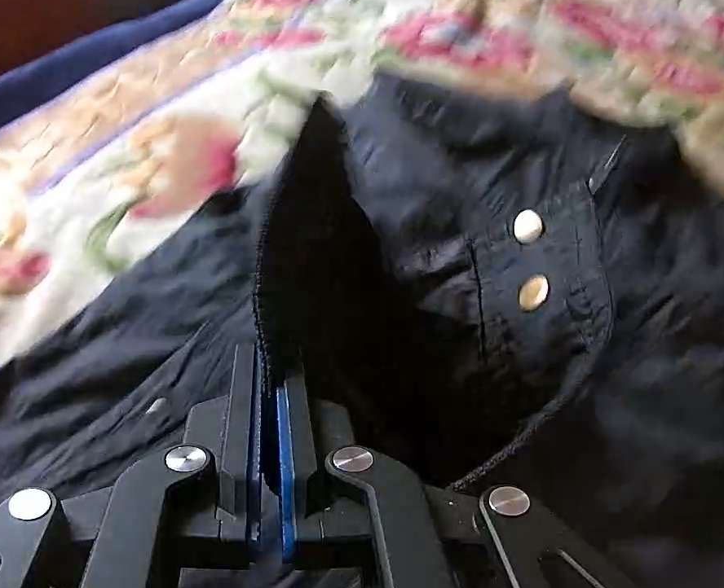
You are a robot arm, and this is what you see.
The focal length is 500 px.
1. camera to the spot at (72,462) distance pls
8.6 in
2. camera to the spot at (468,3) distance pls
25.7 in
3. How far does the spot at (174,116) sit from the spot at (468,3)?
18.9 in
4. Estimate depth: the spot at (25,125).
17.6 in
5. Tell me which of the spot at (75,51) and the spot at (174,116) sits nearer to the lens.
the spot at (174,116)
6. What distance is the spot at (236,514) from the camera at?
2.8 in
